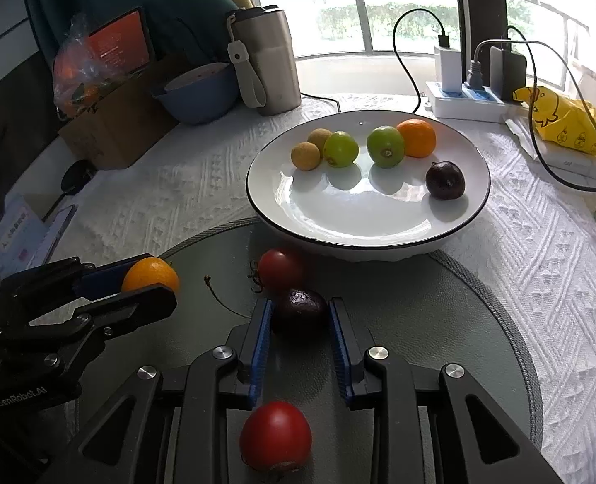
Depth of the white power strip at 464,102 from the viewer? Reply in plain English.
The camera sees the white power strip at 464,102 at a depth of 213 mm.

Answer this for the image: the red tomato at 276,437 closer to the camera than the blue bowl at 199,95?
Yes.

Between the dark purple fruit at 299,307 and pixel 329,408, what's the distance? Reply in plain English.
The distance separating the dark purple fruit at 299,307 and pixel 329,408 is roughly 52 mm.

How far off is the white power strip at 464,102 from the big white plate at 365,232? Reply in plain English.
The segment joining the big white plate at 365,232 and the white power strip at 464,102 has a length of 222 mm.

